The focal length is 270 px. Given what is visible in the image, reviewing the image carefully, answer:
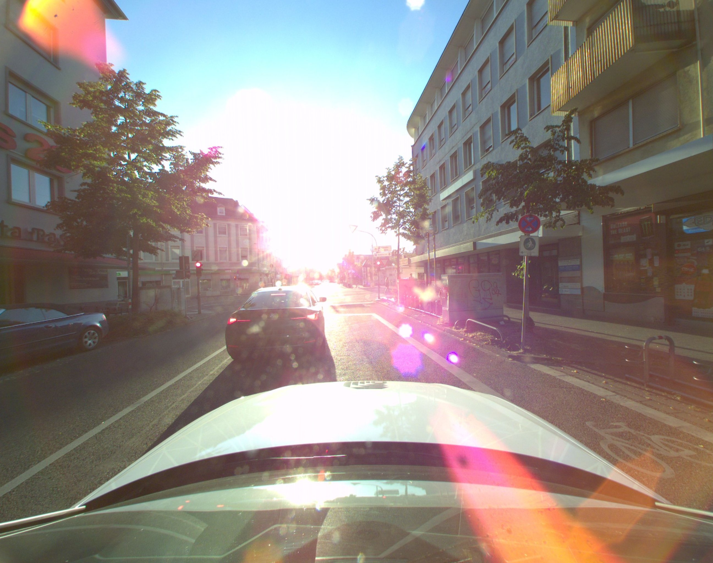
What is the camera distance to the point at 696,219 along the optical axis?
648 centimetres

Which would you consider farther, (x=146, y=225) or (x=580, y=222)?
(x=146, y=225)

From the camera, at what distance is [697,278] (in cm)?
652

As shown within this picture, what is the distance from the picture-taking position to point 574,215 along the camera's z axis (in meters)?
9.54

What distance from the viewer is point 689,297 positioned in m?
6.68

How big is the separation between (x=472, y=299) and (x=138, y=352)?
9.57 meters

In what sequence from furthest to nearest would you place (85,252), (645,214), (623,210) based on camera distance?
(85,252) > (623,210) > (645,214)

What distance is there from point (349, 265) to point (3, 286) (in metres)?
51.5

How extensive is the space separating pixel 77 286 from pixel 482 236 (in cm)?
1977

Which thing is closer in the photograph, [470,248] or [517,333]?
[517,333]

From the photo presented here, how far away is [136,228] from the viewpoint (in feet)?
34.3

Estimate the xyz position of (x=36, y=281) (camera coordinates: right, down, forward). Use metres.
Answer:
(-12.32, 0.05, 10.13)

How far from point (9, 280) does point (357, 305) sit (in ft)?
52.3

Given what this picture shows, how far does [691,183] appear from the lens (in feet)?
21.4

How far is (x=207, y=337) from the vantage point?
8.06m

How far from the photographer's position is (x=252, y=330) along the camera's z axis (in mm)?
4643

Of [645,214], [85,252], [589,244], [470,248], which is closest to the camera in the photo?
[645,214]

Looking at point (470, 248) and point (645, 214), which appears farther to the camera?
point (470, 248)

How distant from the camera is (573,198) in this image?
5.18 meters

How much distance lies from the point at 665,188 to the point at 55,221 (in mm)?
20867

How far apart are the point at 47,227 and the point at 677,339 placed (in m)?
20.0

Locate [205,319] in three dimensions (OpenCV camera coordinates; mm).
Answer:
(-7720, 1911, 13195)

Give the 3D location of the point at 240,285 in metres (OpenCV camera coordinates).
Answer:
(-18.29, 0.83, 40.14)
